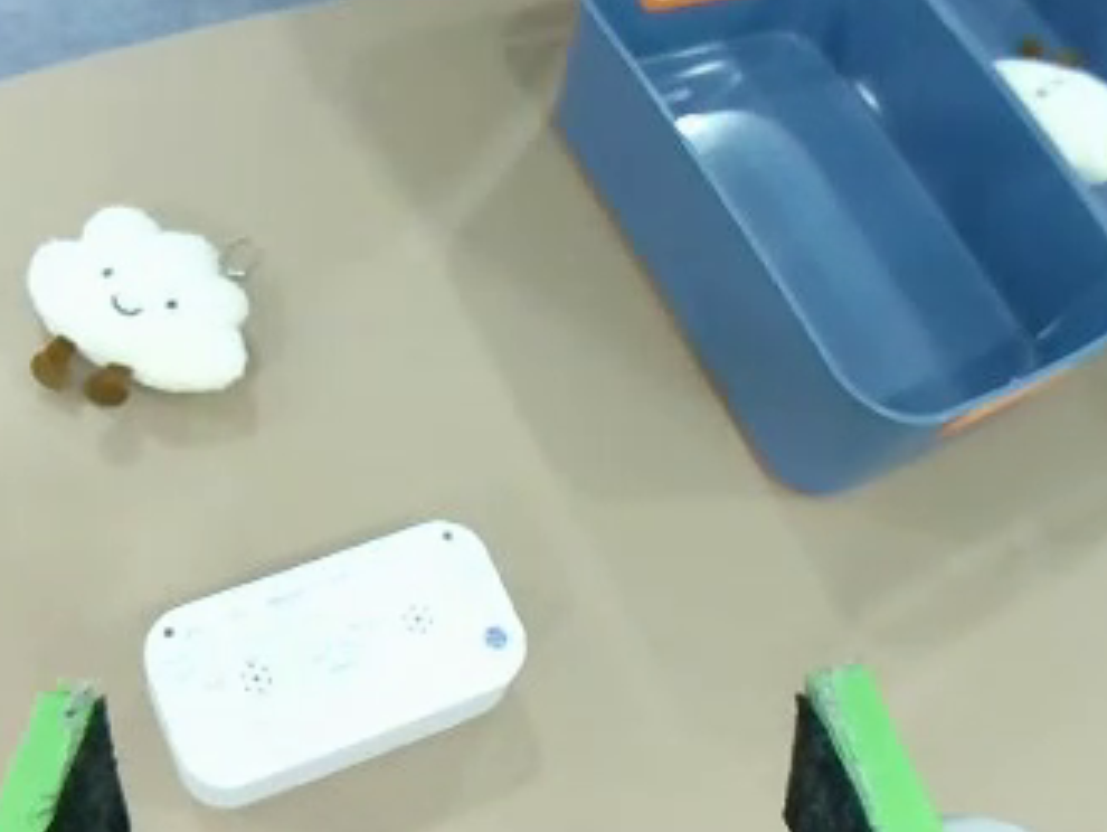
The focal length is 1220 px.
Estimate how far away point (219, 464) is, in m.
0.512
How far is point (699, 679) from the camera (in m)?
0.500
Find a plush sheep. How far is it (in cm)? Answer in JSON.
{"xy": [142, 293], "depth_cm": 49.7}
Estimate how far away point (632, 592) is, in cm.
51.5
